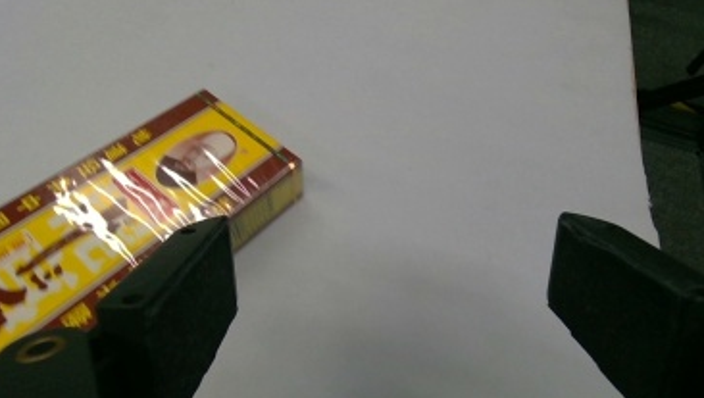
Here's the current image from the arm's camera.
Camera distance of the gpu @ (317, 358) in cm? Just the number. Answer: No gpu in this image
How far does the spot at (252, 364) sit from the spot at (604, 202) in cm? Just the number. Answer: 18.3
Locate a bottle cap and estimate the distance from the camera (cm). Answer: Not in the image
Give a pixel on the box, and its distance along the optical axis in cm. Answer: (93, 237), 15.2 centimeters
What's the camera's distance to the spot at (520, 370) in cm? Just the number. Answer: 15.6
